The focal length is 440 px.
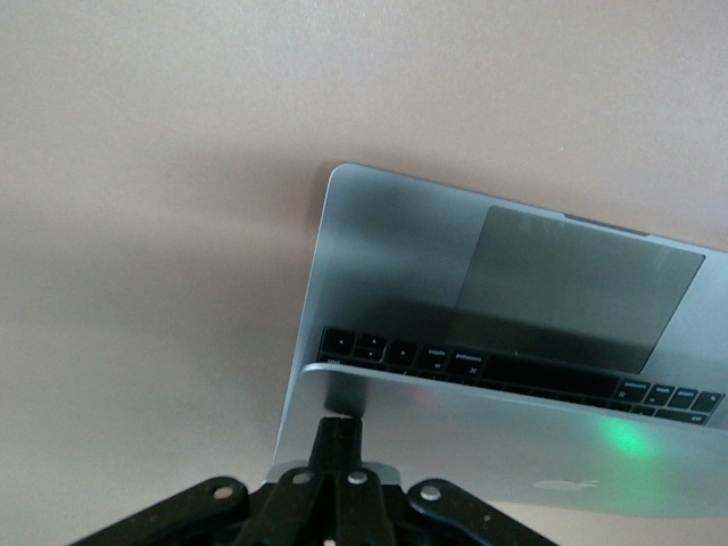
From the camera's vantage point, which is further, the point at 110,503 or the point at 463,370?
the point at 110,503

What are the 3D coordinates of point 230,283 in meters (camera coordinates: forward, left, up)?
(0.243, 0.076, -0.003)

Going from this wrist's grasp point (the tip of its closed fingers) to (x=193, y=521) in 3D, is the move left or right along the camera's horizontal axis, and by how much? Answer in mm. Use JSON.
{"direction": "left", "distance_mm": 29}

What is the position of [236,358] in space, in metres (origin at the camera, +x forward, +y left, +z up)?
(0.263, 0.078, -0.048)

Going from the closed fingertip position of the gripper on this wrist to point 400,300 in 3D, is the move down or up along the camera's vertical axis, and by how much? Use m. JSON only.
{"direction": "up", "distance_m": 0.049}

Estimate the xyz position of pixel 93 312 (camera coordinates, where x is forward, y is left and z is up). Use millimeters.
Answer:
(244, 153, -19)

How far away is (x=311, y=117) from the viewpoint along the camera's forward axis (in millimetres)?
212

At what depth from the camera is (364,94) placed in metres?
0.210

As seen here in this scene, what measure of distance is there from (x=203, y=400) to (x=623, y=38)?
301 millimetres

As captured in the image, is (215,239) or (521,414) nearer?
(521,414)

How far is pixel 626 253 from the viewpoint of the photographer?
0.247m

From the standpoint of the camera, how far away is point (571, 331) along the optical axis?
26.5 centimetres

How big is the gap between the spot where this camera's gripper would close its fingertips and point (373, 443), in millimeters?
55

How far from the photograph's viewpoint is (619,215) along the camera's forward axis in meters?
0.244

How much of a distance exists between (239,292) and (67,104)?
0.393 feet

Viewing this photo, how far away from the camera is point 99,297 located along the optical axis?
0.241 meters

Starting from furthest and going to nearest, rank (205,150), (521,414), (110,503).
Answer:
(110,503) > (205,150) > (521,414)

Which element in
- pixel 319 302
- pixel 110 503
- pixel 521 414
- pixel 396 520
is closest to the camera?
pixel 396 520

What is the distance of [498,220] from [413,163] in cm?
5.4

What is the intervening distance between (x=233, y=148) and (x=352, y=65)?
0.069 metres

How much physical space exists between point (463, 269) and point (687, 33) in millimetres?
153

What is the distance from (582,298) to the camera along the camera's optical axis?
10.08 inches

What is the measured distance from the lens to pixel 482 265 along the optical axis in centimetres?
24.3

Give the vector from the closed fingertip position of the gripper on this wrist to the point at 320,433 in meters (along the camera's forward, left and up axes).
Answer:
(-0.017, 0.005, 0.010)

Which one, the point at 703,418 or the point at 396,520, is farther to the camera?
the point at 703,418

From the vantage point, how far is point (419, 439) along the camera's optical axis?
212 millimetres

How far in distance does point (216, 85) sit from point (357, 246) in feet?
0.334
